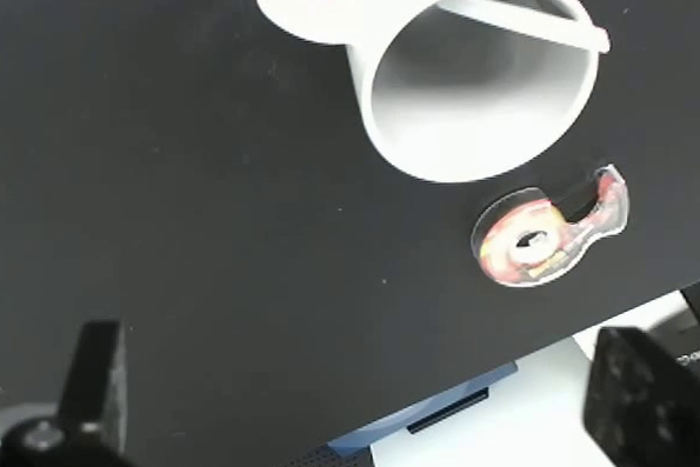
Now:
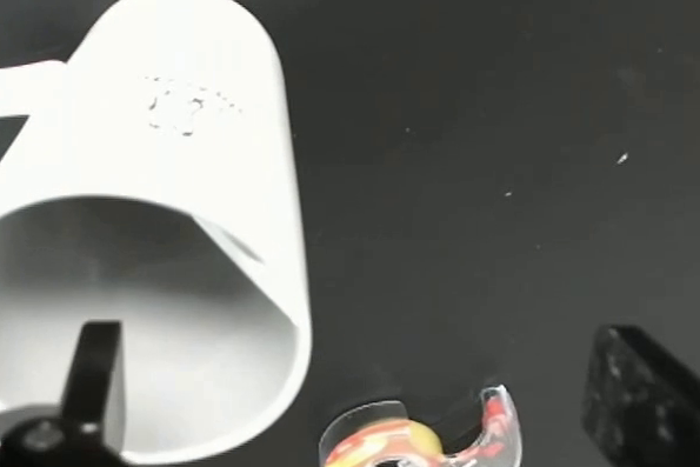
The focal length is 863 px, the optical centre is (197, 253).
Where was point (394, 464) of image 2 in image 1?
[532, 237]
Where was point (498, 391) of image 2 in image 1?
[608, 169]
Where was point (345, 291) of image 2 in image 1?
hidden
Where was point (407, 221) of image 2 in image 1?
hidden
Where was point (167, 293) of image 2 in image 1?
[434, 87]
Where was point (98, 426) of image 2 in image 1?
on the gripper
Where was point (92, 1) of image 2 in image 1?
out of view
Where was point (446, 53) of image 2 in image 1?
out of view
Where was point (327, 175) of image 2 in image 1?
hidden
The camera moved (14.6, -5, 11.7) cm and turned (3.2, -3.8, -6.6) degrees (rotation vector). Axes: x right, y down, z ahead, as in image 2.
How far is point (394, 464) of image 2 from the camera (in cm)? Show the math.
In image 1: (532, 237)
Lens distortion: small
With the camera's turn undone = (532, 237) rotated by (-3.2, 3.8, 6.6) degrees = (597, 329)
Shift in x = 597 - 394 = 203 px
Pixels from centre = 597 - 197 = 400 px
Depth = (focal length * move right - pixels from centre * move ahead) / shift = (863 * 14.6 - 400 * 11.7) / 203 = (12599.8 - 4680) / 203 = 7919.8 / 203 = 39.0 cm
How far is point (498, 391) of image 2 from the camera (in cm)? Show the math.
In image 1: (608, 169)
Lens distortion: small
With the camera's turn undone = (608, 169) rotated by (-3.2, 3.8, 6.6) degrees = (684, 268)
Shift in x = 684 - 498 = 186 px
Pixels from centre = 684 - 197 = 487 px
Depth = (focal length * move right - pixels from centre * move ahead) / shift = (863 * 14.6 - 487 * 11.7) / 186 = (12599.8 - 5697.9) / 186 = 6901.9 / 186 = 37.1 cm
